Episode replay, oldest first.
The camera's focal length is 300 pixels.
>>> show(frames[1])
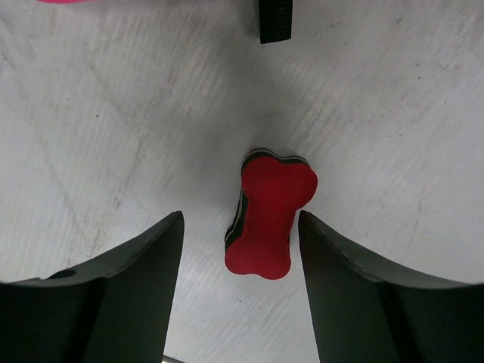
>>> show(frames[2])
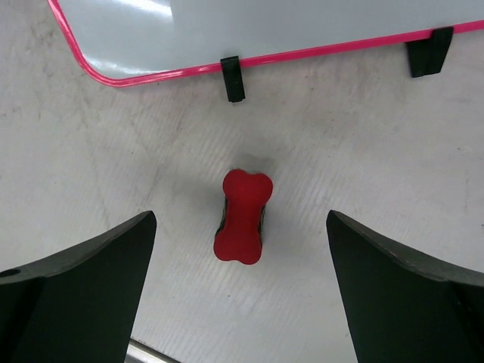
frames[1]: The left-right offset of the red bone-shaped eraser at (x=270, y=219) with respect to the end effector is 0.6 inches to the right.
